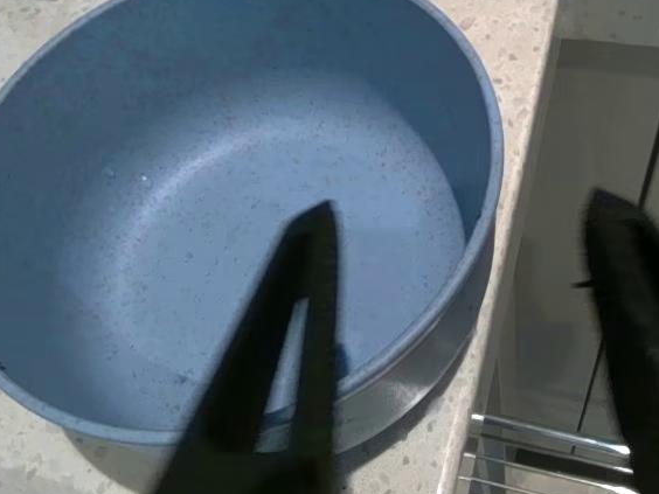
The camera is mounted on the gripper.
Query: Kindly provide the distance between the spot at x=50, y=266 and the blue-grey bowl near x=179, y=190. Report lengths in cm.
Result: 4.2 cm.
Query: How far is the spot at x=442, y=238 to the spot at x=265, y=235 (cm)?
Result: 4.8 cm.
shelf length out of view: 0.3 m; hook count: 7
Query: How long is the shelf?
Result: 0.3 m
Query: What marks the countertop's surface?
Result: Small greyish speckles
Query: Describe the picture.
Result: A wrist or gripper camera looks down past two dark gripper fingers at an empty, round blue container near the edge of a pale counter, with metal bars at the lower right.
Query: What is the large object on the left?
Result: It is a round, deep blue pot or bowl.
